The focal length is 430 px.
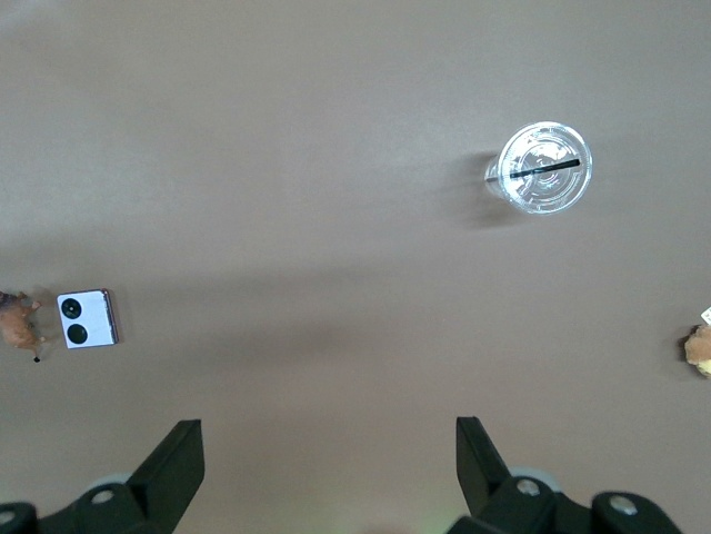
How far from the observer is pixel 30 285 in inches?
25.63

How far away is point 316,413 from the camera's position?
2.160ft

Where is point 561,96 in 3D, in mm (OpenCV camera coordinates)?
(271, -230, 569)

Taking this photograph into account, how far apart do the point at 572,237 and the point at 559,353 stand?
169mm

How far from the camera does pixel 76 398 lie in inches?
26.62

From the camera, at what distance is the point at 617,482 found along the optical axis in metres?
0.65

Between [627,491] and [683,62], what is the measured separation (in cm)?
61.6

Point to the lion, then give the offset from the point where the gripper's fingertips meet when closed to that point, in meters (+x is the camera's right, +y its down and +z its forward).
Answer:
[17, 323], offset (-0.487, 0.020, 0.458)

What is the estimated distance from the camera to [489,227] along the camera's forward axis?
1.976 feet

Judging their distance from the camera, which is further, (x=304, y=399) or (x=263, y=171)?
(x=304, y=399)

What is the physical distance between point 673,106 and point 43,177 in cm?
88.4

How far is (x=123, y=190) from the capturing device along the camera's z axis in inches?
24.46

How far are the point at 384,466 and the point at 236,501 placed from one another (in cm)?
24.9

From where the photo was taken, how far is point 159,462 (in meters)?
0.12

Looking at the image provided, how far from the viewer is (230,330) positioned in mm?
645

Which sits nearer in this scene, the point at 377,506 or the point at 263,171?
the point at 263,171

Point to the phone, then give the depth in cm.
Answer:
(88, 318), 63.7 cm

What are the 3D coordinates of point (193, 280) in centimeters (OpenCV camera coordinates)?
(-24.4, 1.8, 63.7)

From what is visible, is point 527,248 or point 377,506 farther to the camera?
point 377,506
